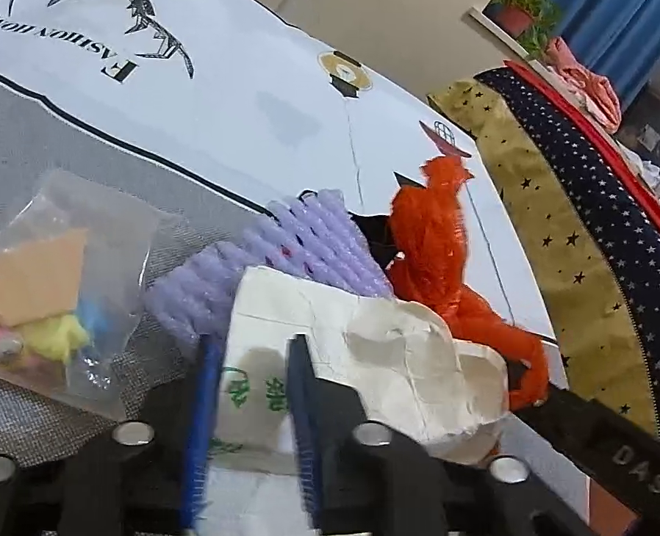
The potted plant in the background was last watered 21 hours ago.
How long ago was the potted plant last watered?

The potted plant was last watered 21 hours ago.

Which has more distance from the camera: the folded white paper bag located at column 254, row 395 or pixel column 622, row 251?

Pixel column 622, row 251.

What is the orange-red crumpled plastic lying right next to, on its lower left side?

A white paper bag with green writing

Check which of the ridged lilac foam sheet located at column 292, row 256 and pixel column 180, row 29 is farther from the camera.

Pixel column 180, row 29.

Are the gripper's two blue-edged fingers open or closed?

The two fingers are open, with a gap between them.

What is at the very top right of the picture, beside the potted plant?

A blue curtain

